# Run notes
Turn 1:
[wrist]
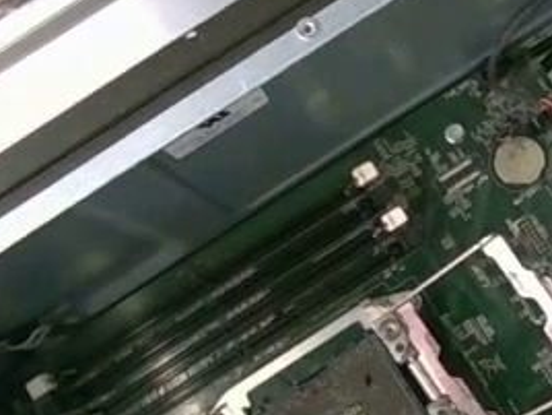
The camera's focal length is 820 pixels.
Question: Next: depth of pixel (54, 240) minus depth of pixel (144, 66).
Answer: Approx. 5.8 cm.

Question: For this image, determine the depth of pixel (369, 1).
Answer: Approx. 18.2 cm.

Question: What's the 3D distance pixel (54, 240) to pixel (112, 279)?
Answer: Approx. 8.2 cm.

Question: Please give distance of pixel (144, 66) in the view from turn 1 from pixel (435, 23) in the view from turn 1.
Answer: Approx. 9.1 cm.

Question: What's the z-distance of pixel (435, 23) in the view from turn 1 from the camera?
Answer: Approx. 23.4 cm.

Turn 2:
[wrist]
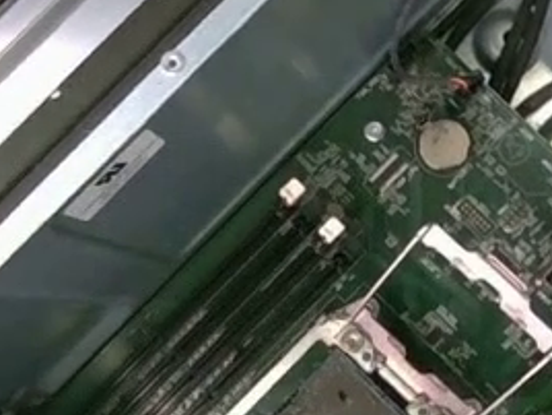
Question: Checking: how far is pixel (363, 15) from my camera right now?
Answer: Approx. 26.3 cm.

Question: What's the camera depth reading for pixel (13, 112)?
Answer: Approx. 36.7 cm.

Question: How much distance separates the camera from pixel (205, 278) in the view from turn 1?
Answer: Approx. 33.0 cm.

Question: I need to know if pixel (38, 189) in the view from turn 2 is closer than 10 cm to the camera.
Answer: No.

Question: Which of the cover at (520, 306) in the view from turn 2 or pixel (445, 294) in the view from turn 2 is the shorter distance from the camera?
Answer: The cover at (520, 306) in the view from turn 2.

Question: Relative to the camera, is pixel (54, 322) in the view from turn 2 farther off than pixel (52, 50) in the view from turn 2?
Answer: No.

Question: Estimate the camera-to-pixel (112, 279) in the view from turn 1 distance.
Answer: Approx. 32.3 cm.

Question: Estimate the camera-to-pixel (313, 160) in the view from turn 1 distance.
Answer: Approx. 32.0 cm.

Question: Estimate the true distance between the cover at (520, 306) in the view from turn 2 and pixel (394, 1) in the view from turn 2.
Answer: Approx. 11.2 cm.

